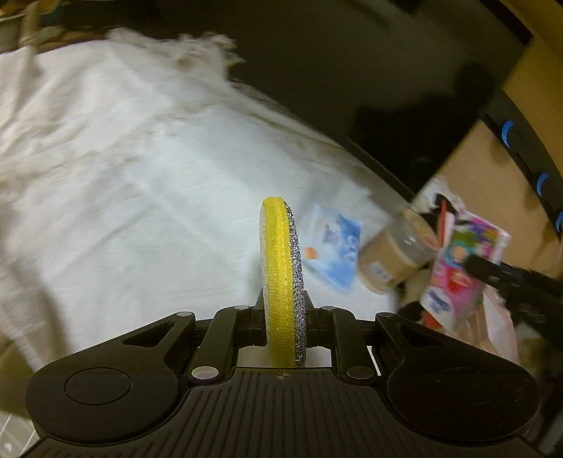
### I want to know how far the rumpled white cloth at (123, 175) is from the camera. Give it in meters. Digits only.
0.212

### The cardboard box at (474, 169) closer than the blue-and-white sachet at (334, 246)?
No.

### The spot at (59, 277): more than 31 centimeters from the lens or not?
No.

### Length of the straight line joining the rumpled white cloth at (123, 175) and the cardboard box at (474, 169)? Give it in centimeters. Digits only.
58.8

